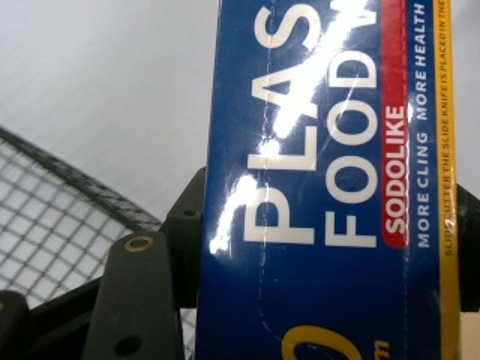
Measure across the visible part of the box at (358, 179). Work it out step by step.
Physical span ≈ 5.6 cm
Edges: (207, 179), (453, 179)
Apparent span = 453 - 207 = 246 px
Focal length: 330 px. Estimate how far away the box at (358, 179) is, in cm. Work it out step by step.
Depth = focal length · physical span / apparent span = 330 · 5.6 / 246 = 7.5 cm
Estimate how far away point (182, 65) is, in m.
0.24
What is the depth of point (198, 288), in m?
0.07
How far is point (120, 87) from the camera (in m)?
0.24
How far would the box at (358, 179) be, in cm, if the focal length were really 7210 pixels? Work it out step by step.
Depth = focal length · physical span / apparent span = 7210 · 5.6 / 246 = 164.1 cm
